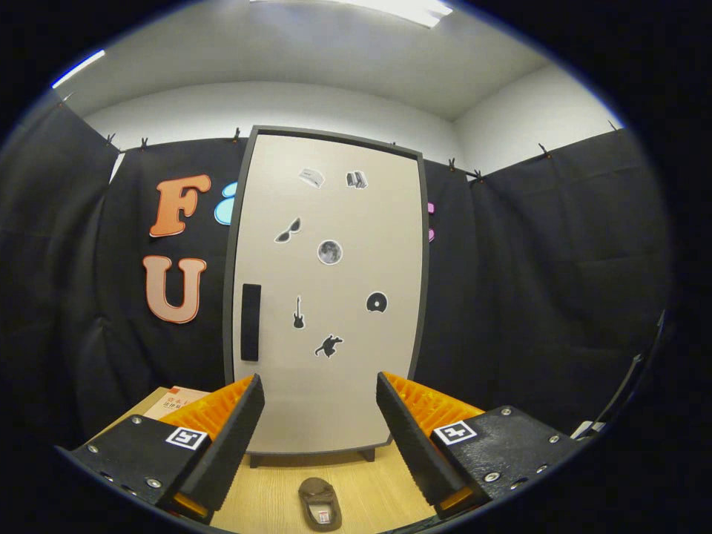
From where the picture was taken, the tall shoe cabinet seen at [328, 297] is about 0.400m away.
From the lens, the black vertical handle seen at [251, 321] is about 0.339m away.
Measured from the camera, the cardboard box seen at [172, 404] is 0.444m away.
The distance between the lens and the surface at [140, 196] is 0.732m.
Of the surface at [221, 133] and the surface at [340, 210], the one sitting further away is the surface at [221, 133].
